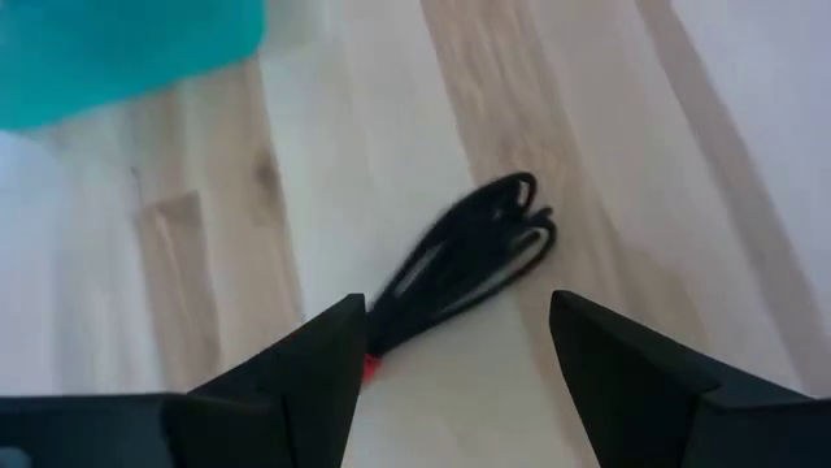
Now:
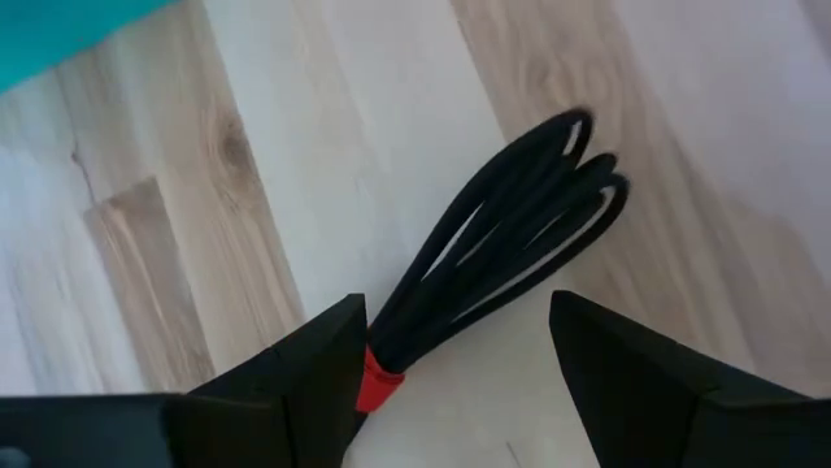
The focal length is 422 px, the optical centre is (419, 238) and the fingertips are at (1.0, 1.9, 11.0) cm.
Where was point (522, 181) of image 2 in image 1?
[483, 218]
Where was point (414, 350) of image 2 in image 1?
[393, 336]
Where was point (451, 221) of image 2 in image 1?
[424, 243]
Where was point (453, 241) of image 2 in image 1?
[428, 257]
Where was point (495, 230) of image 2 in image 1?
[461, 253]
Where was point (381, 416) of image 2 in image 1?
[365, 399]
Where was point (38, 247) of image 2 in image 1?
[85, 239]
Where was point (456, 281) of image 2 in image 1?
[430, 287]
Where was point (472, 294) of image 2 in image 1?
[438, 298]
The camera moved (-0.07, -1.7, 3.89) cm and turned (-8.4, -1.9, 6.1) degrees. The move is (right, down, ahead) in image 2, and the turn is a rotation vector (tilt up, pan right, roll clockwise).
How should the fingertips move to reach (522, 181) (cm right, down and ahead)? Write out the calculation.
In image 1: (483, 218)
Lens distortion: small
Corrected for the turn = (483, 218) rotated by (8.4, 1.9, -6.1) degrees = (493, 147)
Shift in y = 147 − 181 = -34 px
Pixels from centre = 147 − 238 = -91 px
Depth = (focal length × move down − pixels from centre × move ahead) ÷ shift = (422 × (-1.7) − (-91) × 3.89) ÷ (-34) = (-717.4 − (-353.99)) ÷ (-34) = -363.41 ÷ (-34) = 10.7 cm
Right of the camera = (x − centre x) × depth ÷ focal length = (522 − 419) × 10.7 ÷ 422 = 2.6 cm
Down from the camera = (y − centre y) × depth ÷ focal length = (181 − 238) × 10.7 ÷ 422 = -1.4 cm
Offset = (right, down, depth) − fingertips = (2.6, -1.4, 10.7) − (1.0, 1.9, 11.0) = (1.6, -3.3, -0.3) cm
Between the fingers? no
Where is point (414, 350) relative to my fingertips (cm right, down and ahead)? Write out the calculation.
In image 1: (393, 336)
Lens distortion: small
Corrected for the turn = (393, 336) rotated by (8.4, 1.9, -6.1) degrees = (415, 274)
Shift in y = 274 − 350 = -76 px
Pixels from centre = 274 − 238 = 36 px
Depth = (focal length × move down − pixels from centre × move ahead) ÷ shift = (422 × (-1.7) − 36 × 3.89) ÷ (-76) = (-717.4 − 140.04) ÷ (-76) = -857.44 ÷ (-76) = 11.3 cm
Right of the camera = (x − centre x) × depth ÷ focal length = (414 − 419) × 11.3 ÷ 422 = -0.1 cm
Down from the camera = (y − centre y) × depth ÷ focal length = (350 − 238) × 11.3 ÷ 422 = 3.0 cm
Offset = (right, down, depth) − fingertips = (-0.1, 3.0, 11.3) − (1.0, 1.9, 11.0) = (-1.1, 1.1, 0.3) cm
Between the fingers? maybe
